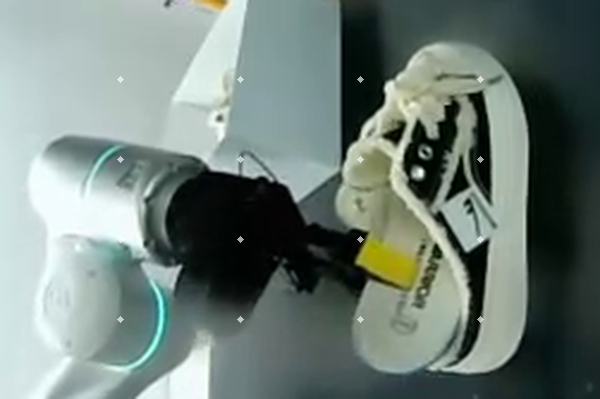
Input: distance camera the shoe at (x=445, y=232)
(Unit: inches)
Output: 11.5 inches
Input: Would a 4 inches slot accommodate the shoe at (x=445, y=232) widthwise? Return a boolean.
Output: false
